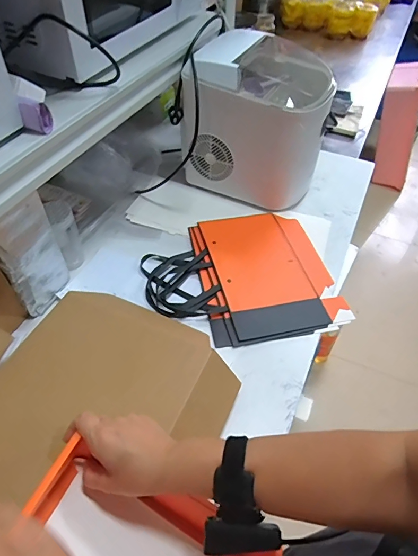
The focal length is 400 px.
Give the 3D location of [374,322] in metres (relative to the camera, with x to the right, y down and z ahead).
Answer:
(0.716, 0.192, 1.754)

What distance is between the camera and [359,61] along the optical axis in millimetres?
1950

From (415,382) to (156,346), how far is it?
1.34 m

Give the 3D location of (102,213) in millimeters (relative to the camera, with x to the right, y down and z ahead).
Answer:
(-247, -149, 937)

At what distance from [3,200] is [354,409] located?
1381mm

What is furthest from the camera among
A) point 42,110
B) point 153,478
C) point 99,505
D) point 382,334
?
point 382,334

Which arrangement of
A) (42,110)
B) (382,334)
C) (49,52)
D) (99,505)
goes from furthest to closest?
1. (382,334)
2. (49,52)
3. (42,110)
4. (99,505)

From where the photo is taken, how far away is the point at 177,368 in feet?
1.81

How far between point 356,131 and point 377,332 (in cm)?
88.4

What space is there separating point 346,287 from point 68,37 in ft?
5.16

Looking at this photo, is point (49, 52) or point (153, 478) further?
point (49, 52)

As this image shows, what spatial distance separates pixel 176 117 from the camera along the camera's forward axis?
2.887 feet

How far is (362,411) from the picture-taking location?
149.8cm

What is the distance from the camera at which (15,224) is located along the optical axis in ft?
2.02

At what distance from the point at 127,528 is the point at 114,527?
0.047 feet

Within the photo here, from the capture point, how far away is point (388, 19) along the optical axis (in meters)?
2.18

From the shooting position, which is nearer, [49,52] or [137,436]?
[137,436]

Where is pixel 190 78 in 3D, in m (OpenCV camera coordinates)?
(-0.036, -0.395, 0.800)

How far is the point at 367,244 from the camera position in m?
2.19

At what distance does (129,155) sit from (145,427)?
0.77m

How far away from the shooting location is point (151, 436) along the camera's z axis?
40.7 cm

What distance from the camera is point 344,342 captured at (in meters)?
1.61

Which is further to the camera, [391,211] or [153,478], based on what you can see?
[391,211]
